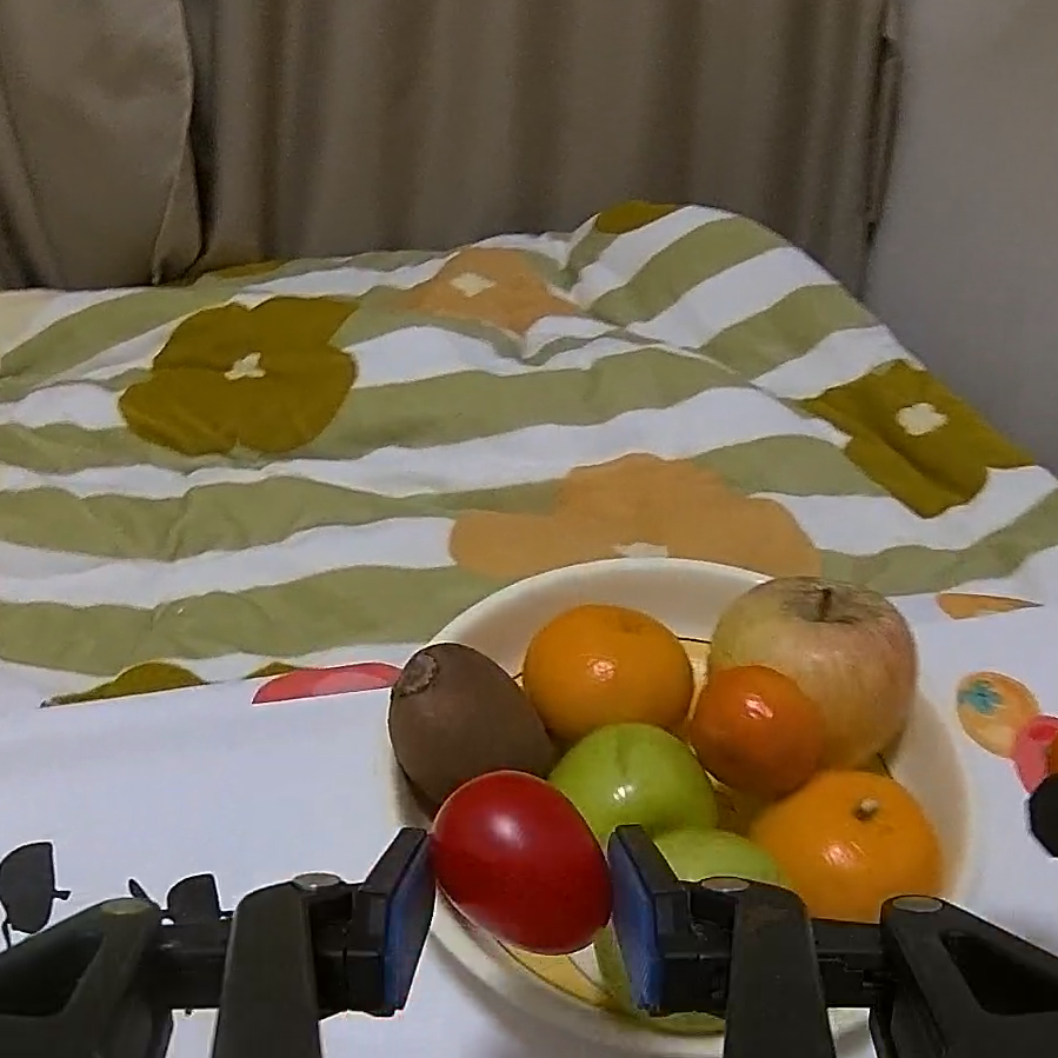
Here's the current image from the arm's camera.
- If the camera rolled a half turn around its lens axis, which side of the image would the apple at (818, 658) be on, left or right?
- Left
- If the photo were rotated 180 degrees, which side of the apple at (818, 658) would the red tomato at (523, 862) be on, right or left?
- Right
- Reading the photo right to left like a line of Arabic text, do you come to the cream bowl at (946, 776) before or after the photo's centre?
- Before
